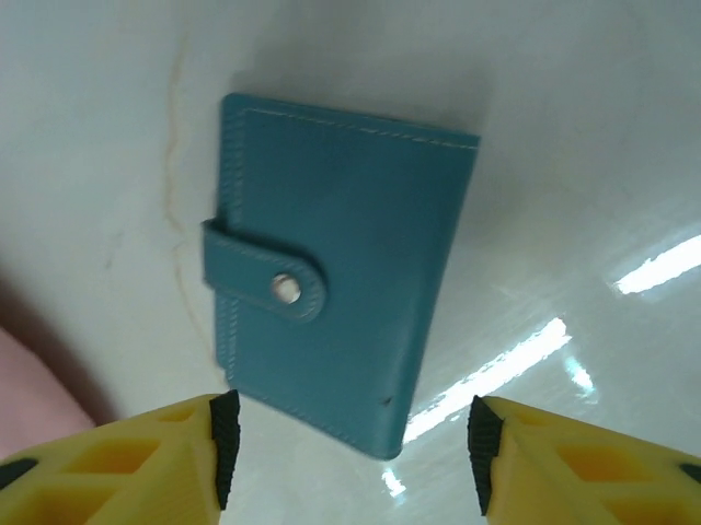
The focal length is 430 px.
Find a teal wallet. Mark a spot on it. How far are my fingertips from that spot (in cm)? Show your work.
Where the fingertips would meet: pixel (354, 416), depth ≈ 9.4 cm
Teal wallet: pixel (341, 295), depth ≈ 12.5 cm
Ahead = object depth - fingertip depth = 12.5 - 9.4 = 3.1 cm
Right of the fingertips ≈ -0.3 cm
Down from the fingertips ≈ -2.4 cm
Distance = sqrt(ahead^2 + right^2 + down^2) = sqrt(3.1^2 + (-0.3)^2 + (-2.4)^2) = 3.9 cm
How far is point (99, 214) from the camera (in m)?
0.17
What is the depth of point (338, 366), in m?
0.13
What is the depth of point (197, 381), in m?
0.18
